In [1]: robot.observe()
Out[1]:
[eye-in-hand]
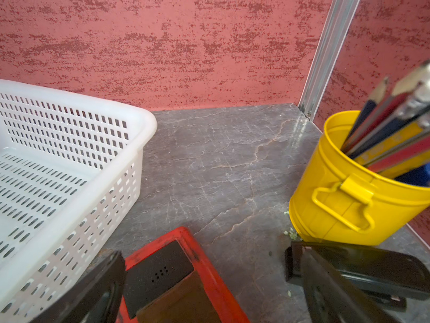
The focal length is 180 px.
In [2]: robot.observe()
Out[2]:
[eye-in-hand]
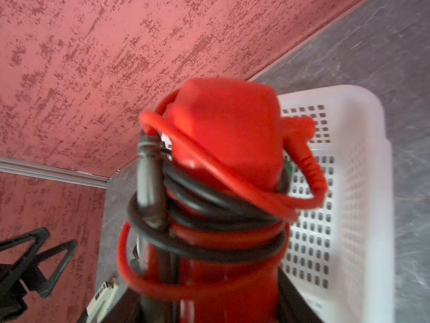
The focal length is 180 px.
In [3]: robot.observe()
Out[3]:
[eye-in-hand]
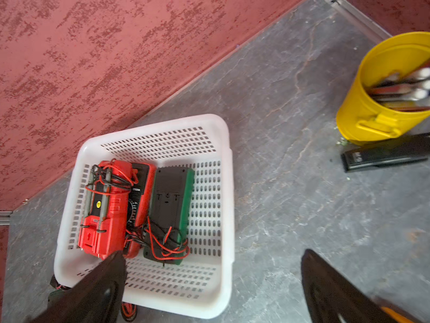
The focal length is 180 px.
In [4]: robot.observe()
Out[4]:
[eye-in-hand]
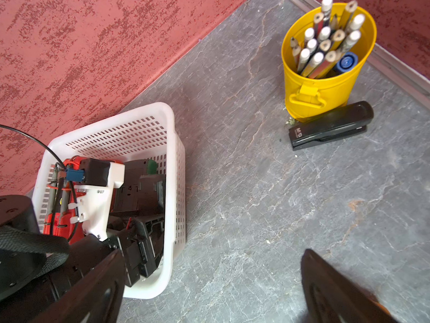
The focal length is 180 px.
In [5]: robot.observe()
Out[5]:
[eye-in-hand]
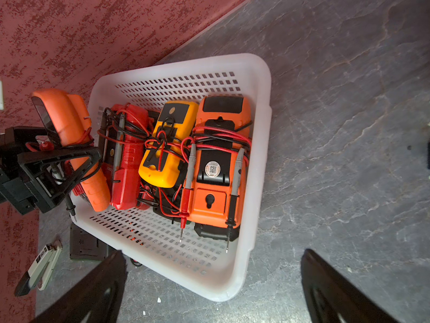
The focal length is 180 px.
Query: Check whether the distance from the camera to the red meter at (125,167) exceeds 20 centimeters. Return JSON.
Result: {"answer": true}
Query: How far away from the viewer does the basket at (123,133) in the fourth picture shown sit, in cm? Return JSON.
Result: {"answer_cm": 36.3}
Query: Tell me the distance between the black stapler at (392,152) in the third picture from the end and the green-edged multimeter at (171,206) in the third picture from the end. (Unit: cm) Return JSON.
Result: {"answer_cm": 35.3}
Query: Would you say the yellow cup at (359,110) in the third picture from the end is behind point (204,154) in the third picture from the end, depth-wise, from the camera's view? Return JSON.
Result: {"answer": false}
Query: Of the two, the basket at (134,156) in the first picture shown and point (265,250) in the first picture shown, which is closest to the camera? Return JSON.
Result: {"answer": "basket at (134,156) in the first picture shown"}
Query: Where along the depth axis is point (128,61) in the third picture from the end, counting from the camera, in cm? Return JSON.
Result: {"answer_cm": 38.7}
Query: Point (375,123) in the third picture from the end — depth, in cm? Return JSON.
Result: {"answer_cm": 23.3}
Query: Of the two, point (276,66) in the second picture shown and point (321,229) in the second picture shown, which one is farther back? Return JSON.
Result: {"answer": "point (276,66) in the second picture shown"}
